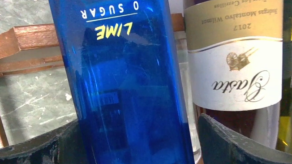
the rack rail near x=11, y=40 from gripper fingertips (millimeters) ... 103
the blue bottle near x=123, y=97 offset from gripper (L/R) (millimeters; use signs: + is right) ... -10
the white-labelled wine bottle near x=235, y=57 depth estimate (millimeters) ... 133
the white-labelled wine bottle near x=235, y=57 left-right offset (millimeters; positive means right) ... 61
